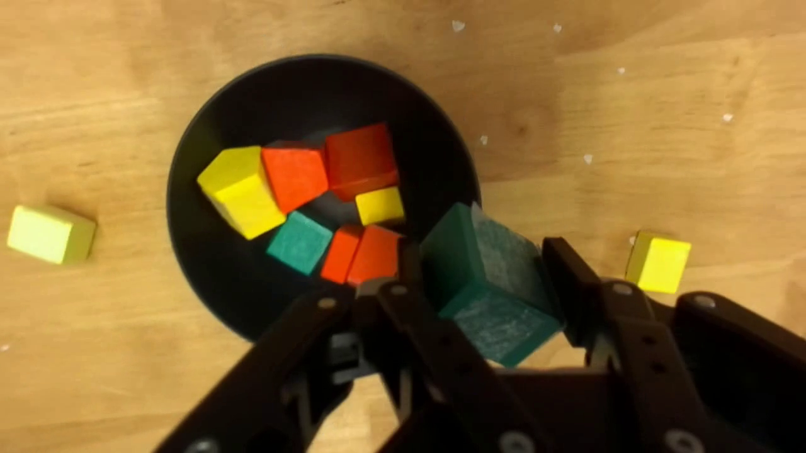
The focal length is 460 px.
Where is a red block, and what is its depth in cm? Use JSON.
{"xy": [362, 167], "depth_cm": 26.9}
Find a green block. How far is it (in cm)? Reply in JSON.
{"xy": [298, 247], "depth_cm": 29.3}
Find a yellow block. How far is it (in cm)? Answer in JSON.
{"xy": [51, 233], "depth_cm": 28.7}
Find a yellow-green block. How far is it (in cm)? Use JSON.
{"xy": [656, 266], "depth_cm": 31.4}
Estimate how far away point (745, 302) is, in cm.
34.5
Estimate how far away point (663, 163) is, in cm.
31.5
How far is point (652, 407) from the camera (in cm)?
7.5
